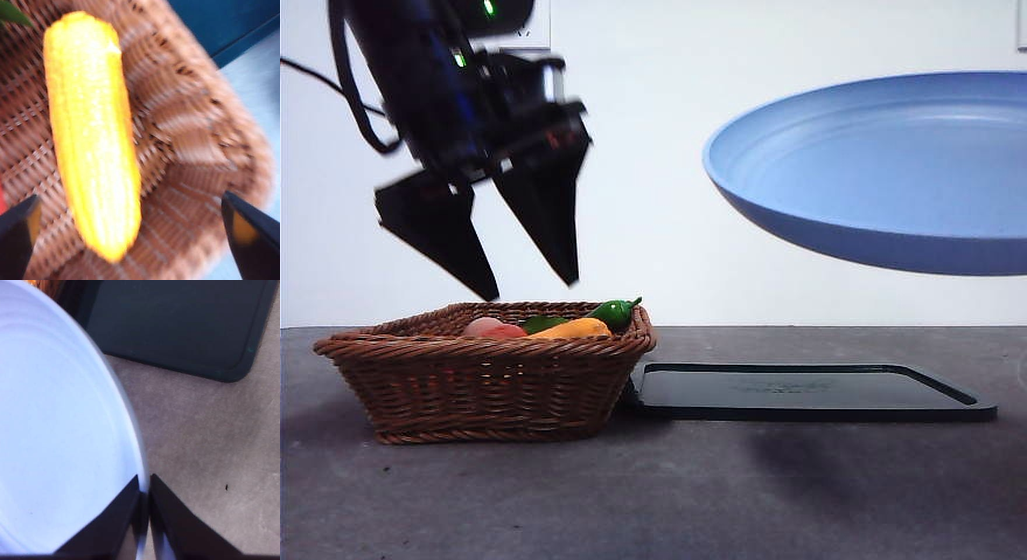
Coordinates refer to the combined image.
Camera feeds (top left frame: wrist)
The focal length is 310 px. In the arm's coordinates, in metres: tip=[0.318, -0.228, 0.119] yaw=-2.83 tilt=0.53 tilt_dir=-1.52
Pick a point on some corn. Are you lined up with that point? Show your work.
Corn: pixel (90, 133)
Where the gripper would land: (122, 194)
Offset right in the picture ≈ -0.017 m
Offset up in the picture ≈ 0.032 m
Picture right, in the arm's axes = (cos(yaw), sin(yaw)) = (cos(-2.83), sin(-2.83)) = (-0.952, -0.307)
Picture up, in the arm's axes = (-sin(yaw), cos(yaw)) = (0.307, -0.952)
Move = offset right × picture right + offset up × picture up = -0.017 × (-0.952, -0.307) + 0.032 × (0.307, -0.952) = (0.026, -0.025) m
Target = tip + move = (0.318, -0.228) + (0.026, -0.025) = (0.344, -0.253) m
Length of the move = √(0.026² + (-0.025)²) = 0.036 m
Lined up (within 0.02 m)? 0.036 ≥ 0.02, so no
